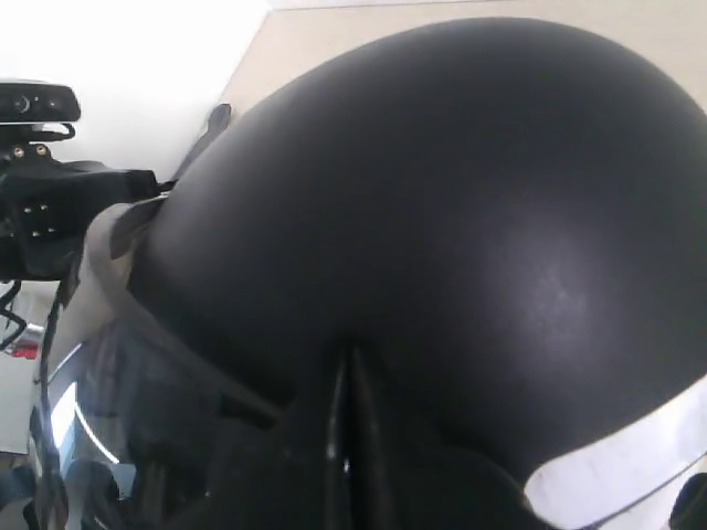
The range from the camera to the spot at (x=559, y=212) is 0.12m.
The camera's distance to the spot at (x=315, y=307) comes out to 0.12m.
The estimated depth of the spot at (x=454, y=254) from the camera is 0.12m.
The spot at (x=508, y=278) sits 0.11m from the camera.
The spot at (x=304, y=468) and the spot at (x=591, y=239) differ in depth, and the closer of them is the spot at (x=304, y=468).
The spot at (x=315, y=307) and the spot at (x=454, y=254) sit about 0.03m from each other.
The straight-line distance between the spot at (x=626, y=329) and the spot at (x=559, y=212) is 0.03m.
